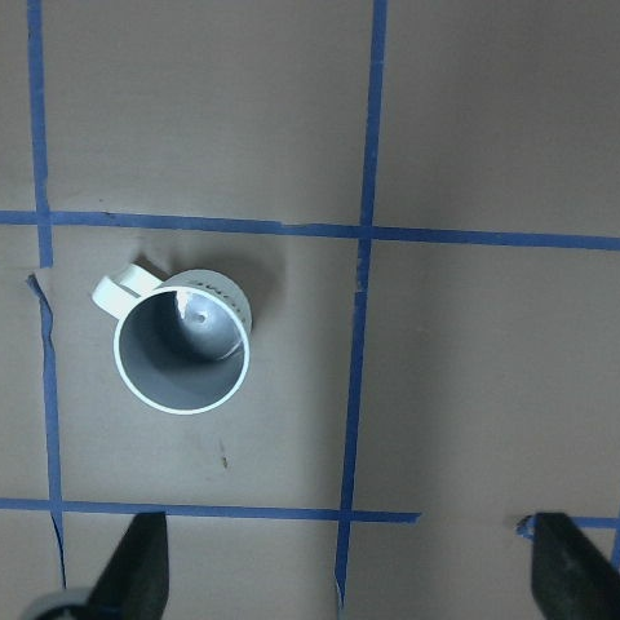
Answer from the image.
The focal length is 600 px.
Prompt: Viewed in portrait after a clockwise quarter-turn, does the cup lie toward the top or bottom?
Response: Top.

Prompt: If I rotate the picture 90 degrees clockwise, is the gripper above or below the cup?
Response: Below.

